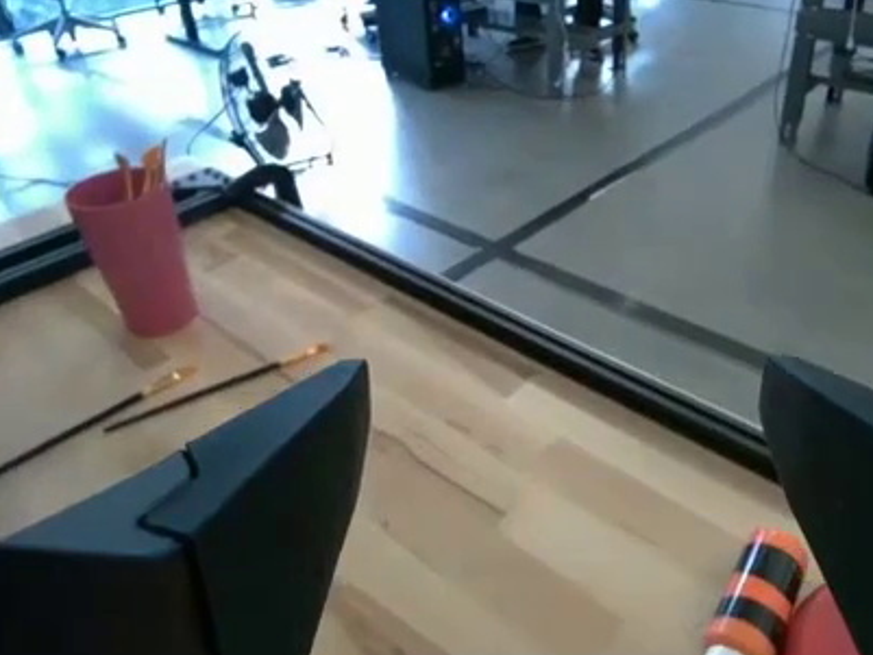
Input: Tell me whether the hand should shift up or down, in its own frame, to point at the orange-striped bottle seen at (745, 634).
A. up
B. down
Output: B
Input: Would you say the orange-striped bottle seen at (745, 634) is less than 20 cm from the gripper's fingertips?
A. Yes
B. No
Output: B
